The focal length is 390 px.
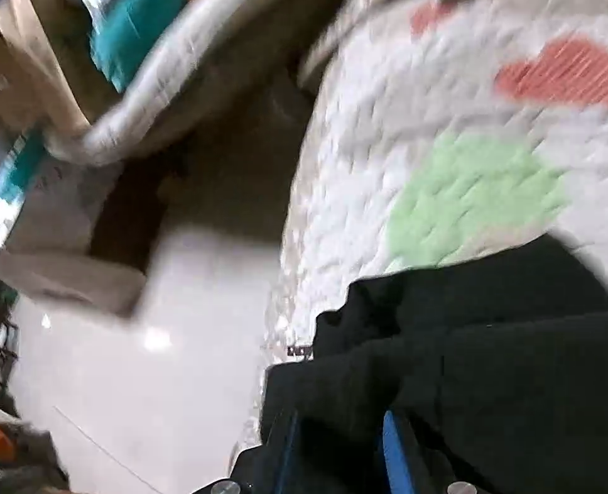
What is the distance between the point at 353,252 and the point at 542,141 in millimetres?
128

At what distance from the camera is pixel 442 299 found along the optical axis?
0.482 ft

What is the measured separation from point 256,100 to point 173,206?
1.335 feet

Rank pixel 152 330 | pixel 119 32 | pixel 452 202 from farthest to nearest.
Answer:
pixel 152 330
pixel 119 32
pixel 452 202

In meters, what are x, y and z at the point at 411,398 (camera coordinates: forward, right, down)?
(0.105, 0.032, 0.044)

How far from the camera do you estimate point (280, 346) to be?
0.240 metres

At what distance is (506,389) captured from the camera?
9.3 cm

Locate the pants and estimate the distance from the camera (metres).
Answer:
(532, 386), 0.090 metres

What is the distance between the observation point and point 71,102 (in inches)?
21.45

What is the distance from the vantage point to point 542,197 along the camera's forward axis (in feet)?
0.551

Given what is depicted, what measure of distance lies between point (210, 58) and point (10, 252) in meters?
0.781

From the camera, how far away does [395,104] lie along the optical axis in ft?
0.840

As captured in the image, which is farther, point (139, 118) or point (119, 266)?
point (119, 266)

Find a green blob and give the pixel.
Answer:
(476, 198)

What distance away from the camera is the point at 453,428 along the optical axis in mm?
97

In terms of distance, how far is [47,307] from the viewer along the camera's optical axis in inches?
61.64

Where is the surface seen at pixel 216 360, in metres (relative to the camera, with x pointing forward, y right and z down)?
(0.765, -0.186, 0.230)

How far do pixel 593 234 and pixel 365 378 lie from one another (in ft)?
0.432

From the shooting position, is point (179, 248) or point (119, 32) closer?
point (119, 32)
